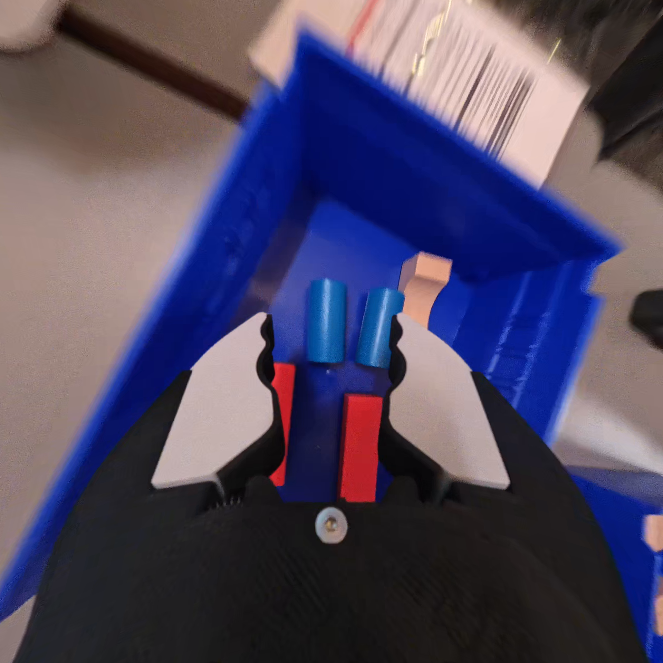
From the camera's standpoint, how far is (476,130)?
0.860 feet

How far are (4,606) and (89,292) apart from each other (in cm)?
16.9

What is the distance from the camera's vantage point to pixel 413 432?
71 mm

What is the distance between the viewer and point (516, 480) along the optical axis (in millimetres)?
61

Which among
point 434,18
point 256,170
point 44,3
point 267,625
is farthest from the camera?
point 434,18

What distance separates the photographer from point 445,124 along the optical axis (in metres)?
0.142

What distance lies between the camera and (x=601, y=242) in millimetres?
163

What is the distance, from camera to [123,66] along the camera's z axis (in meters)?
0.204

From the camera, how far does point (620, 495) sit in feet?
0.770

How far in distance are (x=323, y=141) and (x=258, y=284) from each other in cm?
10.8

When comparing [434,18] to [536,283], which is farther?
[434,18]

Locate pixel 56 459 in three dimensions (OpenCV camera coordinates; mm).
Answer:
(-191, 89, 193)

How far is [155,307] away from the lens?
0.378 feet

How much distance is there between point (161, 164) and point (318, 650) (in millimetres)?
272

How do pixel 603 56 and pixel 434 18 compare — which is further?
pixel 603 56

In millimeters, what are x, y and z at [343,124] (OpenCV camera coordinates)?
(7, -120, 162)

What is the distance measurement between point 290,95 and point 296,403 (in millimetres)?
198

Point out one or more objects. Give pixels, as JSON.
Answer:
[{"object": "blue bin", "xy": [258, 258]}]
